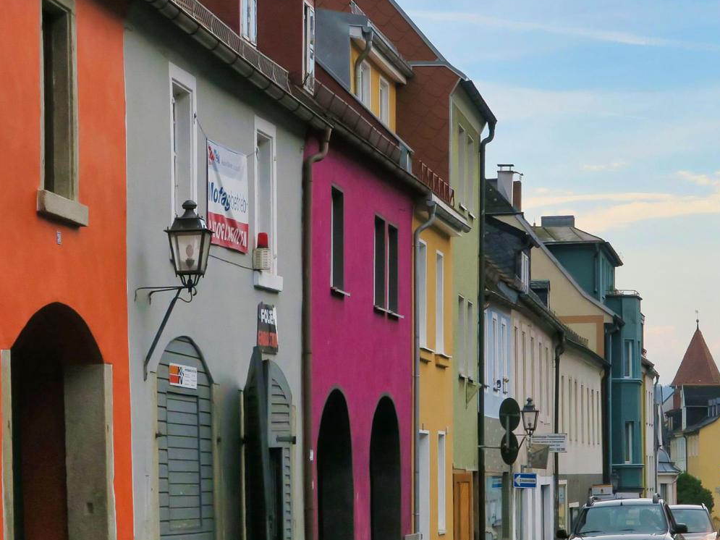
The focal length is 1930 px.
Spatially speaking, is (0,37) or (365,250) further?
(365,250)

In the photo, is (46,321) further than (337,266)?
No

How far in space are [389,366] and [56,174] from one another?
14.9 metres

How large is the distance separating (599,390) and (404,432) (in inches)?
1680

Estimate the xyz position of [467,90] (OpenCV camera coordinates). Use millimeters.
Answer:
(2143, -3600, 38485)

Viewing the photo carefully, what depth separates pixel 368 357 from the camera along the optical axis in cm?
2868

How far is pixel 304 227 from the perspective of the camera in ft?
78.9

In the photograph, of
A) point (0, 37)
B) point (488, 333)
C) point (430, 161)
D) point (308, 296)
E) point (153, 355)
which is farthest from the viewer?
point (488, 333)

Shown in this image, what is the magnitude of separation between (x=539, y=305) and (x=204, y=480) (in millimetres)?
32552

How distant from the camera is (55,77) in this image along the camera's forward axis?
16.0m

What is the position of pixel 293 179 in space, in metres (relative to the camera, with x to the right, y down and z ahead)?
(-0.82, -1.11, 23.78)

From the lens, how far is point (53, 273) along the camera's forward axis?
15.4 metres

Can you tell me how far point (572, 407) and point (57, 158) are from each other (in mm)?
48735

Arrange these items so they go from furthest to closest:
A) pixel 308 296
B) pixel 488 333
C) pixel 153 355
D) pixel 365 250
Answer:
pixel 488 333, pixel 365 250, pixel 308 296, pixel 153 355

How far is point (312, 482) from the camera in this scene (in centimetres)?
2435

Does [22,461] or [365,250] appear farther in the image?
[365,250]

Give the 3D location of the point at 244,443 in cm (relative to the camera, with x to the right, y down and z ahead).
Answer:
(-122, 183, 2045)

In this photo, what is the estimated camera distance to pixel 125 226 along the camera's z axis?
56.8ft

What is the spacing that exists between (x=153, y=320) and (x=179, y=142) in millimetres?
2160

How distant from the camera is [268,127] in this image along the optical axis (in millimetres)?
22410

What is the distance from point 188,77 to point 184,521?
4.39m

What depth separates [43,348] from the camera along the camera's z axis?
1648 centimetres

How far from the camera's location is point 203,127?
19.8 metres
